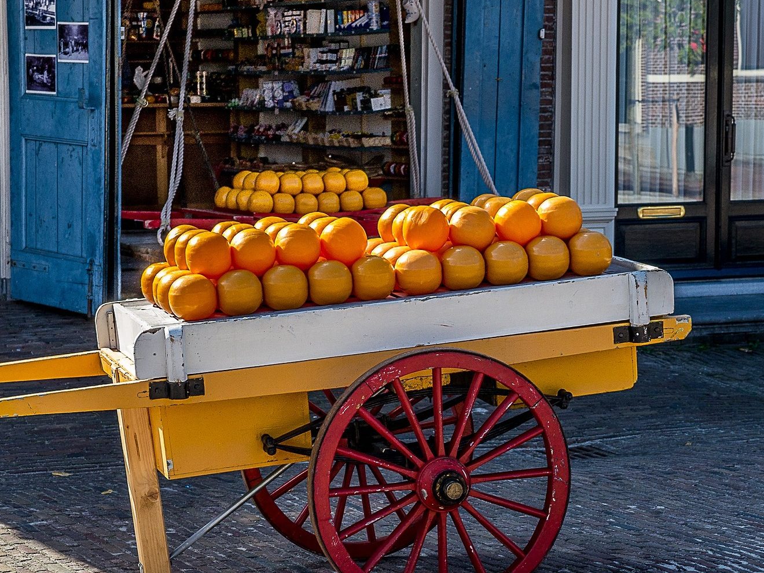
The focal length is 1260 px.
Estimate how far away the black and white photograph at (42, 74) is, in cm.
915.6
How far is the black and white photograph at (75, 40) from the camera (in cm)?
889.1
